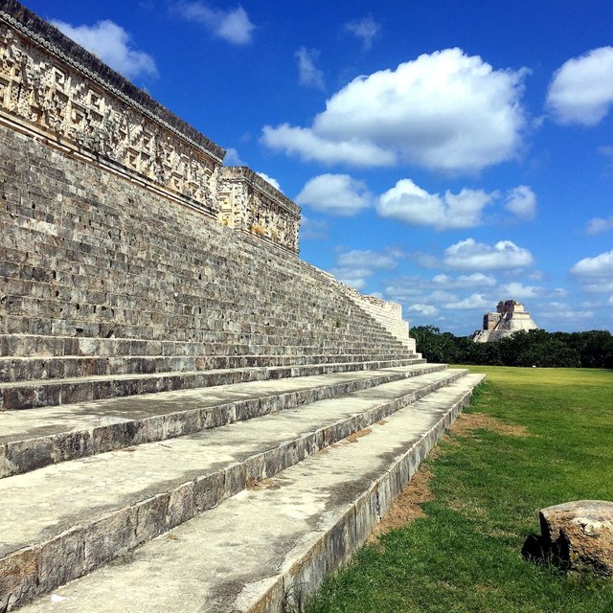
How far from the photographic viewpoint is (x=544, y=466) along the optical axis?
557 centimetres

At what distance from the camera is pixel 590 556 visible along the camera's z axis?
2748mm

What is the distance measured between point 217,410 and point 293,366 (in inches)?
164

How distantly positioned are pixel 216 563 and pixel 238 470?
978 mm

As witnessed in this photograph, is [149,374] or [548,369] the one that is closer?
[149,374]

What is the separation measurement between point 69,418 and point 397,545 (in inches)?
91.0

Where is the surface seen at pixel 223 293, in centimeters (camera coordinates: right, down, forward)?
(-163, -25, 980)

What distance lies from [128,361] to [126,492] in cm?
302

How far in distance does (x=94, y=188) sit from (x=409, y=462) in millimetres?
8287

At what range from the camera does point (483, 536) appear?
11.3 feet

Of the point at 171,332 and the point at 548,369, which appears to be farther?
the point at 548,369

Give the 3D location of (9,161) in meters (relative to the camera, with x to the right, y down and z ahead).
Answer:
(-4.88, -2.38, 8.17)

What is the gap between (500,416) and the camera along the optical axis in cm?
975

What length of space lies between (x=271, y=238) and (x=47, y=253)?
68.3 ft

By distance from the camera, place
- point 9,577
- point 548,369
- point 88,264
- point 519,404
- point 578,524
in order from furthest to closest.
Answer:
point 548,369 > point 519,404 > point 88,264 > point 578,524 > point 9,577

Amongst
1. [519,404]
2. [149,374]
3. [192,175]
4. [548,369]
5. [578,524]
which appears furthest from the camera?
[548,369]

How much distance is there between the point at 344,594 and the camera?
7.98ft

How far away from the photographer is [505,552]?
10.4 ft

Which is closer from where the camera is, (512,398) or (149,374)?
(149,374)

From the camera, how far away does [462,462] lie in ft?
18.6

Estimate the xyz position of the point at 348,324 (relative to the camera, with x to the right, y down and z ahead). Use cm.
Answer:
(134, 57, 1603)

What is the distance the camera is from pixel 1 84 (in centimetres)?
1179

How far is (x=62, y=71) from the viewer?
13.7 meters
